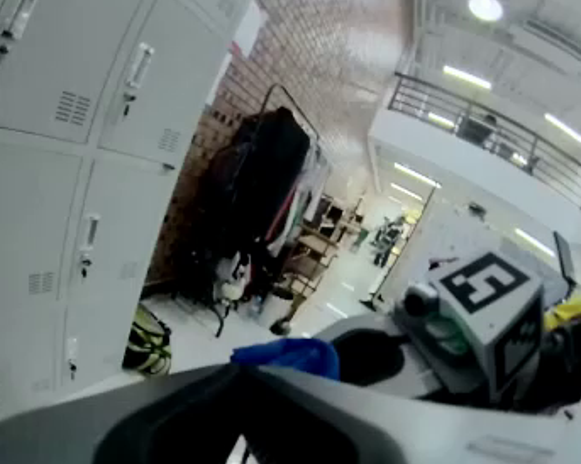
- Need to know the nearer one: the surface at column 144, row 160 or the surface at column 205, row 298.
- the surface at column 144, row 160
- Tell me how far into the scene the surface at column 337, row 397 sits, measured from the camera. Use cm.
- about 7.3 centimeters
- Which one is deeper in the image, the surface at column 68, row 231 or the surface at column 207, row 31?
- the surface at column 207, row 31
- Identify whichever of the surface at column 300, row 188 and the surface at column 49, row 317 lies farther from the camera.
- the surface at column 300, row 188
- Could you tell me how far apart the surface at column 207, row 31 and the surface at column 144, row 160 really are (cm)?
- about 36.0 centimeters
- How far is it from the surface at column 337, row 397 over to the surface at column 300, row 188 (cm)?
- about 156.4 centimeters
